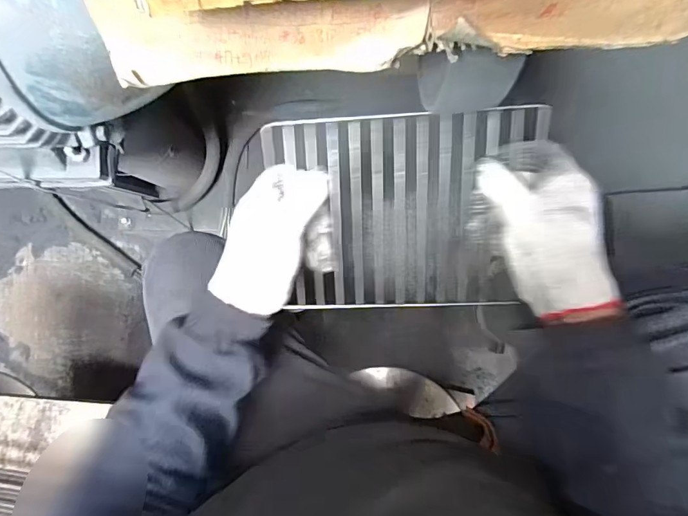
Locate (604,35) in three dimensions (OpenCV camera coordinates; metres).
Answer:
(0.153, -0.132, 0.266)

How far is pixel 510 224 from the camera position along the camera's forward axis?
14.47 inches

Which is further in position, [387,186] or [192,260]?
[192,260]

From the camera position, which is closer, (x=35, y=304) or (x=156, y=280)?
(x=156, y=280)

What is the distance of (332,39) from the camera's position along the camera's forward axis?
0.250 meters

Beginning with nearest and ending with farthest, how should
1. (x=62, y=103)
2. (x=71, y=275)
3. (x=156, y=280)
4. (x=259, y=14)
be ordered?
(x=259, y=14)
(x=62, y=103)
(x=156, y=280)
(x=71, y=275)

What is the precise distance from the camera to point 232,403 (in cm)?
35.2

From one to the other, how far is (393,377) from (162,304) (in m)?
0.616

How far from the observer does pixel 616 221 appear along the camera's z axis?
3.017 feet

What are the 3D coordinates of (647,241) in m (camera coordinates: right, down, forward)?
(0.627, -0.034, 0.940)

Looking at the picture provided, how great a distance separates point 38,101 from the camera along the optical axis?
0.310m

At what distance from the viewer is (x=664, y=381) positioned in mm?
373

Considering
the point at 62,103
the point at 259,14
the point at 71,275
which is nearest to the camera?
the point at 259,14

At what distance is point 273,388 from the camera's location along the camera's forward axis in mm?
469

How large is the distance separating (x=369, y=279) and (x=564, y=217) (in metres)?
0.177

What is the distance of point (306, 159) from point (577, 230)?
23.3 cm

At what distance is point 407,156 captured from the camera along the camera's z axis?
395 mm

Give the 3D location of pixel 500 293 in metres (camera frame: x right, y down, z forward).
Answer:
(0.152, 0.035, 0.431)

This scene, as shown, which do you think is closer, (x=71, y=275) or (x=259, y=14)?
(x=259, y=14)

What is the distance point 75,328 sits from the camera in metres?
0.954

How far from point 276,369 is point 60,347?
2.513 feet

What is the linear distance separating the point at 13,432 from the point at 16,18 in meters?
0.431

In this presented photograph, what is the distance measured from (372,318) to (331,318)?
0.313 ft
